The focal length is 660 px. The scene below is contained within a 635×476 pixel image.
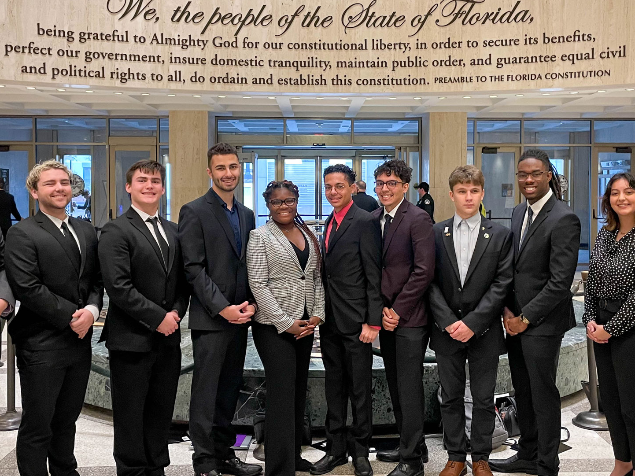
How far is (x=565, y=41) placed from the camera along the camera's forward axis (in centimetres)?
823

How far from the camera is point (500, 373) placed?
16.7 ft

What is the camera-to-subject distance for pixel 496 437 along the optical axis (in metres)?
4.39

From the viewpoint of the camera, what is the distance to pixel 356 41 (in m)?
8.57

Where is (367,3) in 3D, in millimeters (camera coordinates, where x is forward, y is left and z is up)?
(8456, -652, 3085)

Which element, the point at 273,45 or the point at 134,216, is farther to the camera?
the point at 273,45

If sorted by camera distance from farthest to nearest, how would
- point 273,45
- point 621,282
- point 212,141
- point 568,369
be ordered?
point 212,141, point 273,45, point 568,369, point 621,282

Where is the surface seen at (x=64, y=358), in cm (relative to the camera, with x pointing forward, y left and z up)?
(341, 128, -61)

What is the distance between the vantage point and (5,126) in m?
15.0

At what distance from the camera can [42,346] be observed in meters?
3.34

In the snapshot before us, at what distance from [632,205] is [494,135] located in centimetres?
1217

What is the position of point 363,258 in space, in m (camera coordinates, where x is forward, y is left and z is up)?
(3.86, -0.27, -0.12)

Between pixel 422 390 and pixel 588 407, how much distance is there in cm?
209

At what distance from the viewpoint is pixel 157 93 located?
29.8 feet

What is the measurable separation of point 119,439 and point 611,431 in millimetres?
2656

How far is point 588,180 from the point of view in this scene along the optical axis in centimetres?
1511

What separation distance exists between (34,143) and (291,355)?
13.2m

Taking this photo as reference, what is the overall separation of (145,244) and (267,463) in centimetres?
142

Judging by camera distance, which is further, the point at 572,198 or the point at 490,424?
the point at 572,198

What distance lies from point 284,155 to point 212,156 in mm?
11428

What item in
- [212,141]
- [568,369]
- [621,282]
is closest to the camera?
[621,282]

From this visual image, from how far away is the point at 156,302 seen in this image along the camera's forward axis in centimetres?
363

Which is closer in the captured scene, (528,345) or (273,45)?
(528,345)
